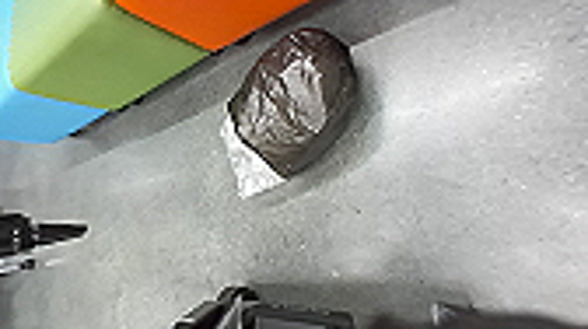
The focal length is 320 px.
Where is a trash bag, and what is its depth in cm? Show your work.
Position in the image: (292, 103)
Opposite edges: (252, 150), (345, 46)
Span in pixels = sqrt((345 - 252)^2 + (150 - 46)^2) = 140 px
Real span: about 31.3 cm
Distance = focal length * real span / span in pixels = 320 * 31.3 / 140 = 71.5 cm
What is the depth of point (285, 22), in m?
0.99
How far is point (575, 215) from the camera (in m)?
0.59
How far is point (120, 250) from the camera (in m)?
1.39
